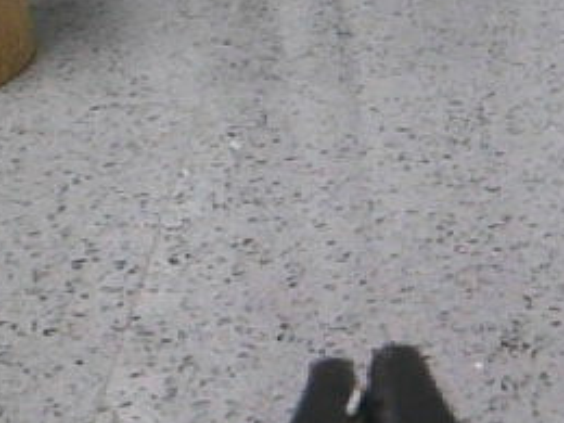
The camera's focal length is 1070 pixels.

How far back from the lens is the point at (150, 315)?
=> Relative to the camera, the point at (150, 315) sits at a depth of 23.8 centimetres.
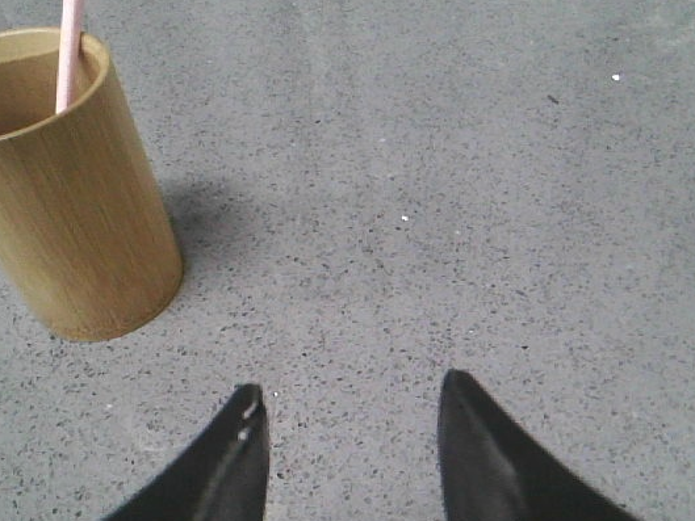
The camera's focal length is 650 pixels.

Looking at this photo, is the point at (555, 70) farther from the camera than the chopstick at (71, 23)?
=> Yes.
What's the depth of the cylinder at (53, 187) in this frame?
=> From the viewpoint of this photo, the cylinder at (53, 187) is 25.0 centimetres away.
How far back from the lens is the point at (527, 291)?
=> The camera sees the point at (527, 291) at a depth of 33.8 centimetres.
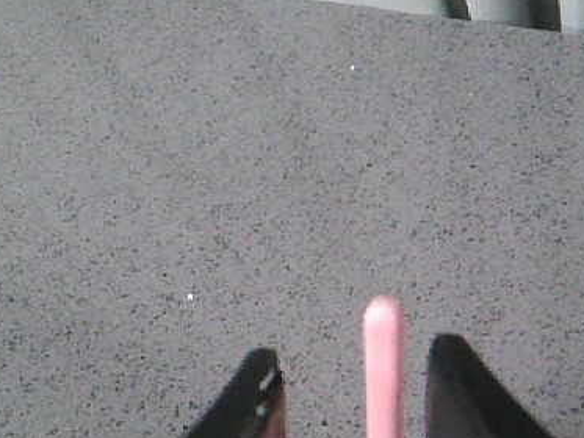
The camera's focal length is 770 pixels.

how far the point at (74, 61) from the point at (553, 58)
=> The distance separating the point at (74, 61) and the point at (553, 58) is roughly 36.4 centimetres.
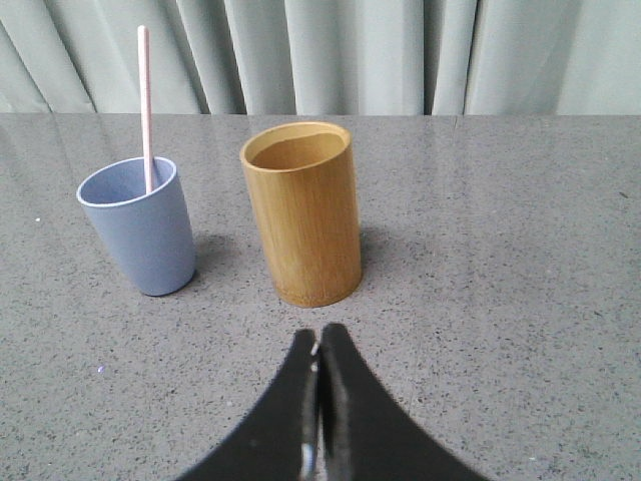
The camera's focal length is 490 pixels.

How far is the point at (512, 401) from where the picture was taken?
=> Looking through the camera, the point at (512, 401) is about 31.5 centimetres away.
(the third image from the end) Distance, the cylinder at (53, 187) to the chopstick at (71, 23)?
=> The 3D distance between the cylinder at (53, 187) and the chopstick at (71, 23) comes to 7.4 centimetres.
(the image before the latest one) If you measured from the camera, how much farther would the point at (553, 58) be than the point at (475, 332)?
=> The camera's distance to the point at (553, 58) is greater than its distance to the point at (475, 332) by 8.4 centimetres.
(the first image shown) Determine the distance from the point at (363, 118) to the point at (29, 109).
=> The point at (363, 118) and the point at (29, 109) sit about 9.9 centimetres from each other.
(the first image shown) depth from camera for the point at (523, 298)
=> The picture puts the point at (523, 298) at a depth of 23.4 centimetres.
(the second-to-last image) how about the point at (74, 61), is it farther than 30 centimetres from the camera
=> Yes.
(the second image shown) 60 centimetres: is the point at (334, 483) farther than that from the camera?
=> No.
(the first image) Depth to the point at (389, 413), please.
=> The point at (389, 413) is at a depth of 9.7 centimetres.
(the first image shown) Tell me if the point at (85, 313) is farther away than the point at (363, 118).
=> No.
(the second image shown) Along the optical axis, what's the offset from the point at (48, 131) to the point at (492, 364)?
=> With the point at (48, 131) set to zero depth, the point at (492, 364) sits at 7.5 centimetres.
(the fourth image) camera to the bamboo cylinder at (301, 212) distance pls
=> From where the picture was taken, the bamboo cylinder at (301, 212) is about 34.4 centimetres away.
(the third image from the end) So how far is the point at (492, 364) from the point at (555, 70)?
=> From the point at (492, 364) to the point at (555, 70) it is 25.8 centimetres.
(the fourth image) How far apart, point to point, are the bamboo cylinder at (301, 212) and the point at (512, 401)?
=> In the real scene, the bamboo cylinder at (301, 212) and the point at (512, 401) are separated by 18.3 centimetres, point to point.
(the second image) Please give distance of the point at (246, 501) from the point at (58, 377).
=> Measured in 3D, the distance from the point at (246, 501) to the point at (58, 377) is 25.9 centimetres.
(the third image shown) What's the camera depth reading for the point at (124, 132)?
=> Measured from the camera, the point at (124, 132) is 54.2 centimetres away.
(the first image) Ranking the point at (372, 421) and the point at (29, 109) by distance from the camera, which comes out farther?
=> Measured from the camera, the farther of the point at (372, 421) and the point at (29, 109) is the point at (29, 109).
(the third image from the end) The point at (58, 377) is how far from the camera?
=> The range from the camera to the point at (58, 377) is 31.5 centimetres.
